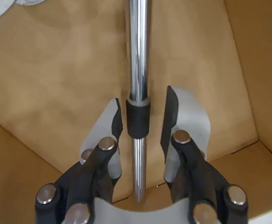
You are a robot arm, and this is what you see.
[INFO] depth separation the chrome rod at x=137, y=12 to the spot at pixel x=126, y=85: 0.05 meters
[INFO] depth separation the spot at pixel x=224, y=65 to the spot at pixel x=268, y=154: 0.03 meters
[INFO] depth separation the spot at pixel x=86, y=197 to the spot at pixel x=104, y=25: 0.04 meters
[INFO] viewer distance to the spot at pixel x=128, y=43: 0.09 meters
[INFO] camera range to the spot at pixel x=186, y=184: 0.07 meters
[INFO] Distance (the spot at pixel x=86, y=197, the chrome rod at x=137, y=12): 0.09 meters
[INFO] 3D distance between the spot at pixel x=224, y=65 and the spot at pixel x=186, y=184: 0.09 meters
